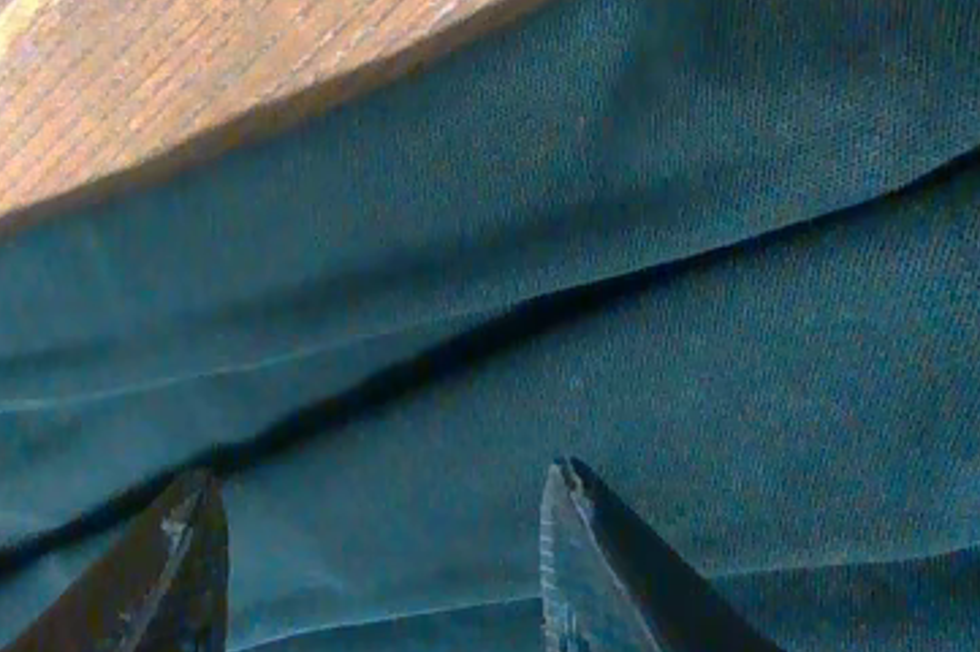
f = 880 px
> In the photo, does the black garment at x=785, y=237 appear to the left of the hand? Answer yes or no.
No.
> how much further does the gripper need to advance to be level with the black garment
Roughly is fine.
~74 millimeters.
